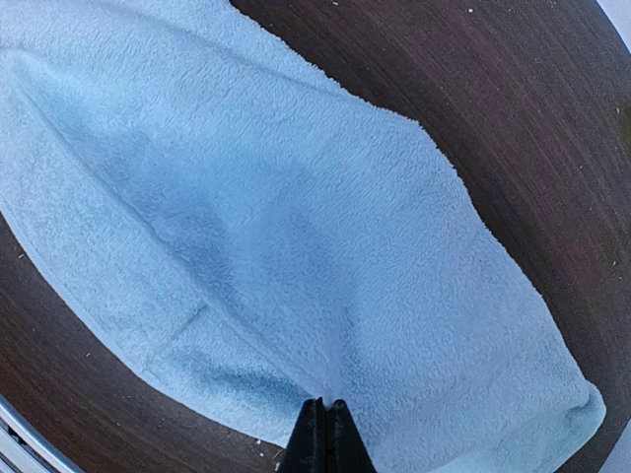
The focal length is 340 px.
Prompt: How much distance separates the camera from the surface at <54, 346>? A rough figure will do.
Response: 13 cm.

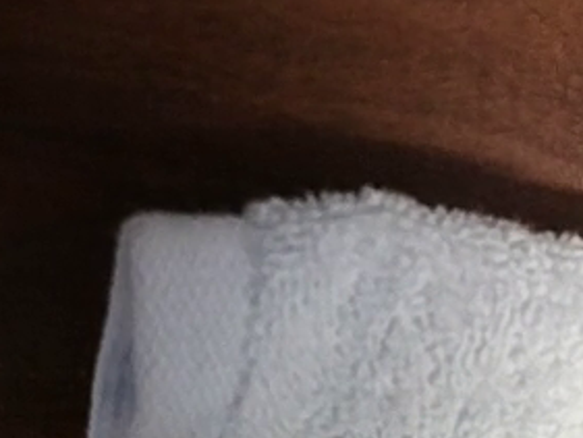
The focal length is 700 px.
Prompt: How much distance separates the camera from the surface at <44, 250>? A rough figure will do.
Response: 9 cm.

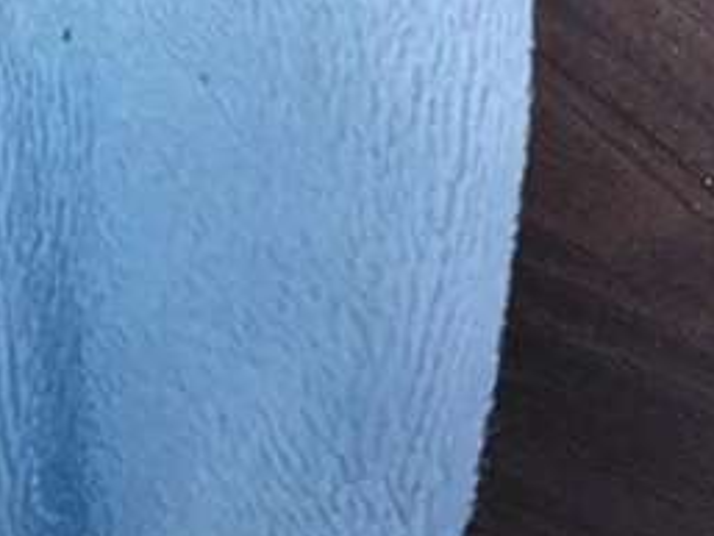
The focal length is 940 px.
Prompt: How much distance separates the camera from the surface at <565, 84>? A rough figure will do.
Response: 17 cm.

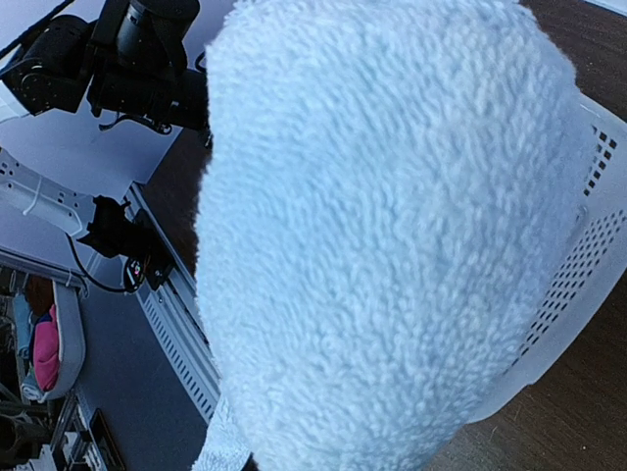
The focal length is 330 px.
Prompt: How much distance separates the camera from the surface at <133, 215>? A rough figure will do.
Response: 66 cm.

